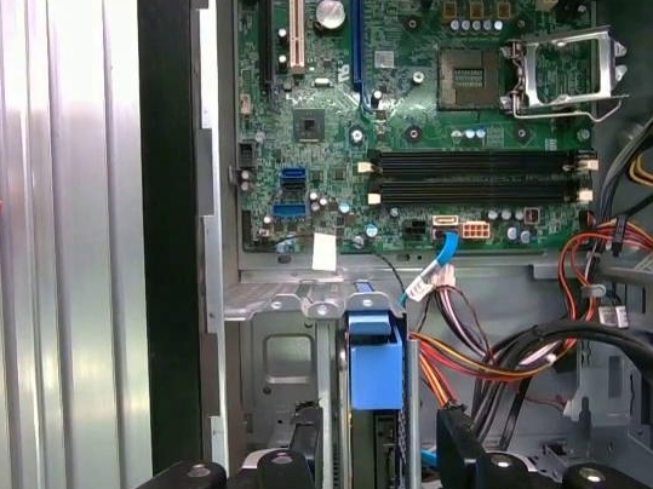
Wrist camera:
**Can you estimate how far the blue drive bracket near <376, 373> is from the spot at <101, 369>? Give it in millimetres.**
roughly 247 mm

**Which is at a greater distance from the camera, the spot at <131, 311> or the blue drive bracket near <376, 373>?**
The spot at <131, 311> is the more distant one.

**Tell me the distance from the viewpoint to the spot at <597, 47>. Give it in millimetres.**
304 mm, roughly.

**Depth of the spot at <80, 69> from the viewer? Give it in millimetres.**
346 mm, roughly.

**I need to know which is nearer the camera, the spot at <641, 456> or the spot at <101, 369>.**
The spot at <641, 456> is nearer the lens.

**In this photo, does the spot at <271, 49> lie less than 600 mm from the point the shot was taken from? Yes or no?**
Yes.

